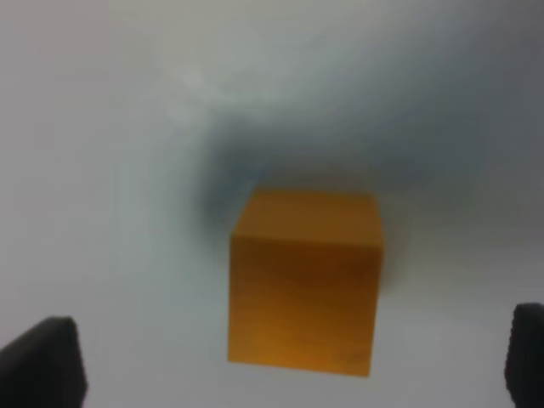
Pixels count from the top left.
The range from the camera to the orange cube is 13.7 cm.
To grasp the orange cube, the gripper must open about 4.0 cm.
